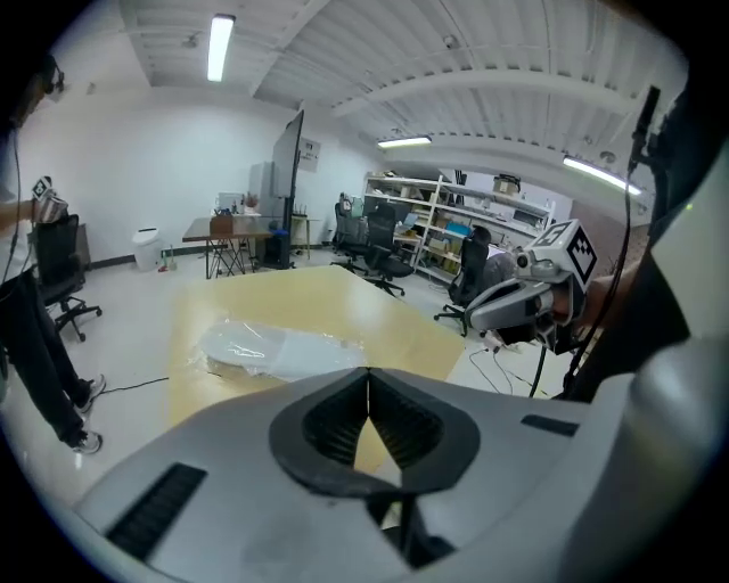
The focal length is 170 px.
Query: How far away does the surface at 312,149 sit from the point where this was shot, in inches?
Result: ~103.8 inches
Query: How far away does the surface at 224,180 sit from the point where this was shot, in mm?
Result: ~2010 millimetres
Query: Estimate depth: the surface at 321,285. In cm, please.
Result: ~56.3 centimetres
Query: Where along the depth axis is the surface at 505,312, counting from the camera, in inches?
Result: ~6.2 inches
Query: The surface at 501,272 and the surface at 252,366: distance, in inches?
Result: ~79.3 inches
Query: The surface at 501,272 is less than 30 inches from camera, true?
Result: nope
